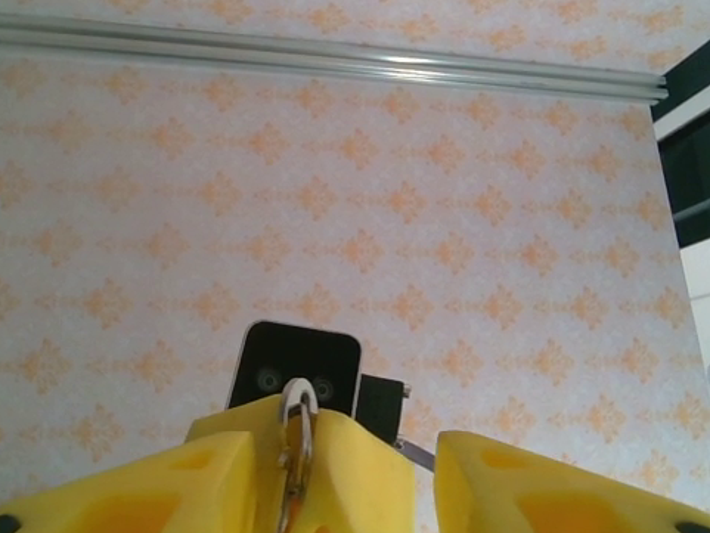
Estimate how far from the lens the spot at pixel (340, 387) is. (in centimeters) Around 20.1 cm.
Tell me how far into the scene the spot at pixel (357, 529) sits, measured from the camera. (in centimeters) Approximately 9.4 cm.
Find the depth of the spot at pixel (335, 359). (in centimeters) It's about 20.5 cm away.
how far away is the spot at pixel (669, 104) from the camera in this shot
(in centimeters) 98.0 cm, roughly.
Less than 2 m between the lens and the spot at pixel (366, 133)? Yes
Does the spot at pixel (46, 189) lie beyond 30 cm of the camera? Yes
